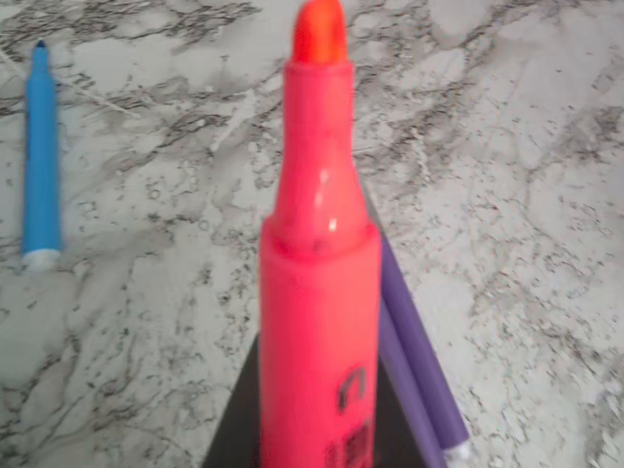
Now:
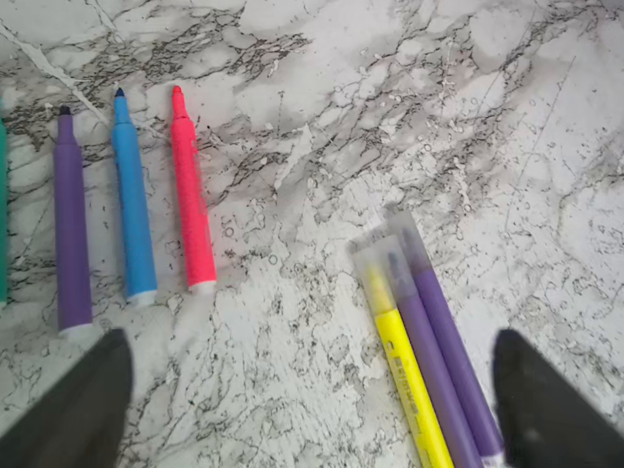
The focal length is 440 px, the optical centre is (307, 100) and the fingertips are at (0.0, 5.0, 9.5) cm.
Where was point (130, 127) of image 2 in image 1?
[48, 81]
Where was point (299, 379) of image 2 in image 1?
[227, 359]
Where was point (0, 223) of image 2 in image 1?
out of view
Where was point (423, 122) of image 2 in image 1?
[378, 92]
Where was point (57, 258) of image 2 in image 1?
out of view
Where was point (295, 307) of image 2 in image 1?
[227, 277]
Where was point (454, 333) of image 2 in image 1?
[411, 310]
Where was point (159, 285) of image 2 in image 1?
[65, 249]
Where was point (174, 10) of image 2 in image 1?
out of view
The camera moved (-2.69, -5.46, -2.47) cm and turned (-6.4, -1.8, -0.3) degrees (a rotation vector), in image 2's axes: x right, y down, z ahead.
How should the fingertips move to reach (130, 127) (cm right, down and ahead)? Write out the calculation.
Same point in image 1: (48, 81)
Lens distortion: small
Corrected for the turn = (48, 81) rotated by (6.4, 1.8, 0.3) degrees = (64, 31)
Parallax in y = 31 - 127 = -96 px
Pixels from centre = 31 - 100 = -69 px
Depth = (focal length * move down - pixels from centre * move ahead) / parallax = (440 * (-5.46) - (-69) * (-2.47)) / (-96) = (-2402.4 - 170.43) / (-96) = -2572.83 / (-96) = 26.8 cm
Right of the camera = (x - centre x) * depth / focal length = (130 - 307) * 26.8 / 440 = -10.8 cm
Down from the camera = (y - centre y) * depth / focal length = (127 - 100) * 26.8 / 440 = 1.6 cm
Offset = (right, down, depth) - fingertips = (-10.8, 1.6, 26.8) - (0.0, 5.0, 9.5) = (-10.8, -3.4, 17.3) cm
If I closed now, would that point be between the fingertips? no
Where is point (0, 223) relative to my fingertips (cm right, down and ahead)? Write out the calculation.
Same point in image 1: out of view, so can't triangulate
Depth ≈ 23.4 cm
Right of the camera ≈ -16.4 cm
Down from the camera ≈ 6.2 cm
Offset = (right, down, depth) - fingertips = (-16.4, 6.2, 23.4) - (0.0, 5.0, 9.5) = (-16.4, 1.2, 13.9) cm
If I closed now, would that point be between the fingertips? no
